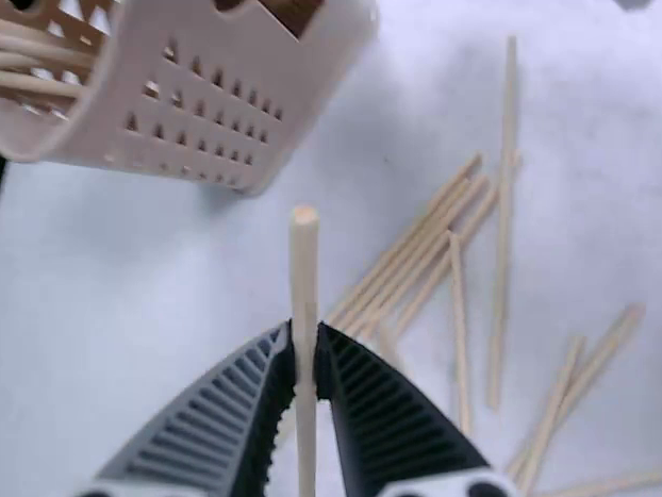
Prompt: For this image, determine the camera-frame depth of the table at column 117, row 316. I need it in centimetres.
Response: Approx. 32.1 centimetres

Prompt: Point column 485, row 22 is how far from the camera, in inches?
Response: Approx. 9.5 inches

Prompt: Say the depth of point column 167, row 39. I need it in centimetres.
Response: Approx. 17.3 centimetres

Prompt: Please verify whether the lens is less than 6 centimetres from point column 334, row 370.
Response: No

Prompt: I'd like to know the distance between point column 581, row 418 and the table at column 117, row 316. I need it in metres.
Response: Approx. 0.284 metres

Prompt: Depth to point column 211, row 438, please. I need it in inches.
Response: Approx. 3.6 inches

